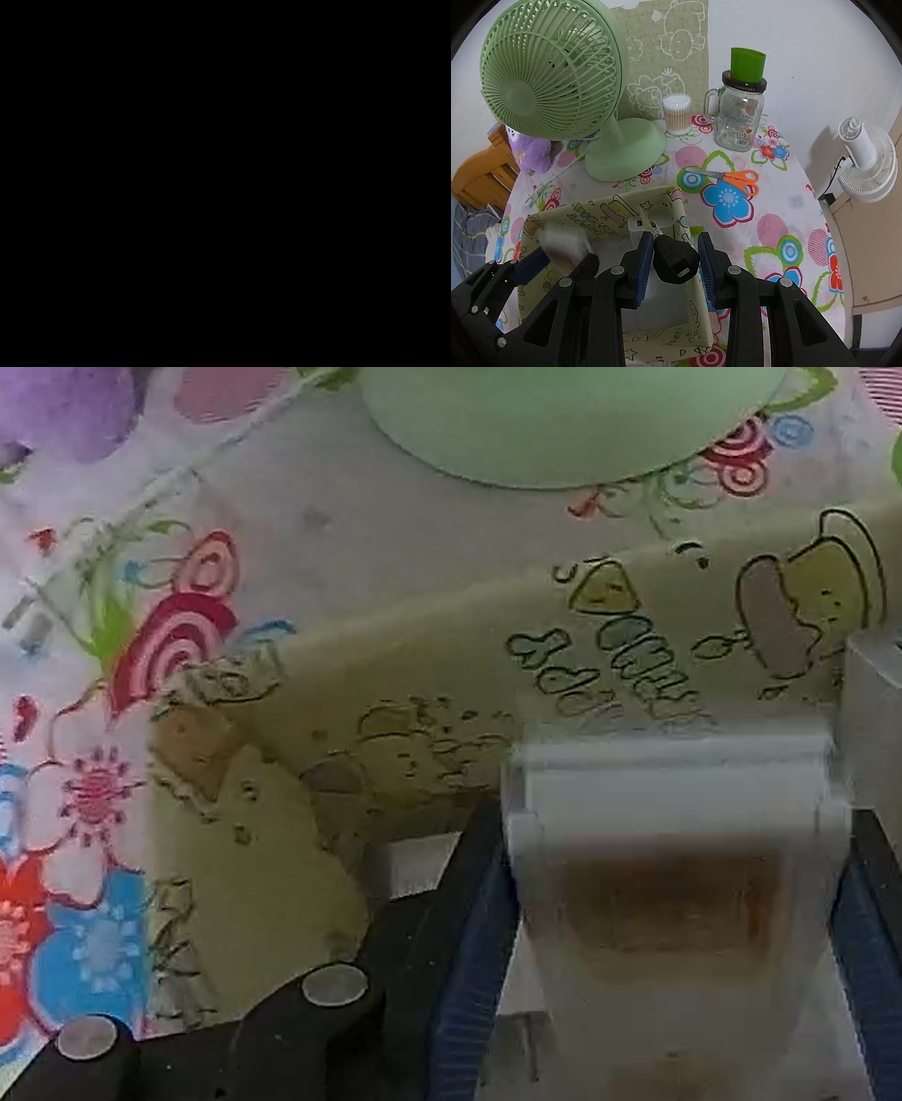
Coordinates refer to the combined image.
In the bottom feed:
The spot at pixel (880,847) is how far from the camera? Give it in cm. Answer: 9.8 cm.
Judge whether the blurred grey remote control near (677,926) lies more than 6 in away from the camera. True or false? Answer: False.
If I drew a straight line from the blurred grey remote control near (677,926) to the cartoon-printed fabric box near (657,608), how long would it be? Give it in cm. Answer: 6.7 cm.
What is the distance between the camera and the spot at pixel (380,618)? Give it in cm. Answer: 15.6 cm.
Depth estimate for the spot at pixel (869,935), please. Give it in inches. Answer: 3.3 in.
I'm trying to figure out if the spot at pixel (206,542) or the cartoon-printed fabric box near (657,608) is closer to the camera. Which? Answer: The cartoon-printed fabric box near (657,608).
